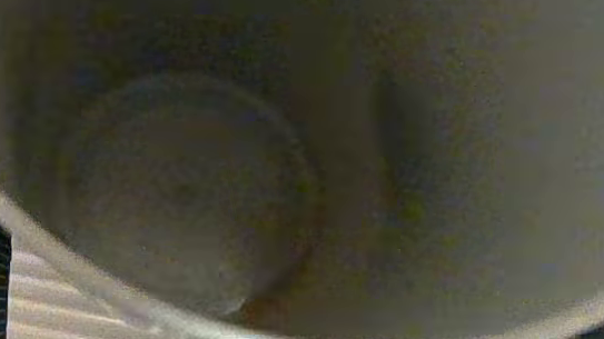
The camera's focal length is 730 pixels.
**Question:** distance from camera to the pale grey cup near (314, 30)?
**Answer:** 111 mm

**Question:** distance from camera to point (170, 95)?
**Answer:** 134 mm

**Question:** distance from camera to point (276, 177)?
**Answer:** 135 mm

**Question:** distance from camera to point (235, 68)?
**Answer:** 131 mm

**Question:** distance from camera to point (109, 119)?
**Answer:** 132 mm

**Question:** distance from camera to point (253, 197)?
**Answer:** 134 mm

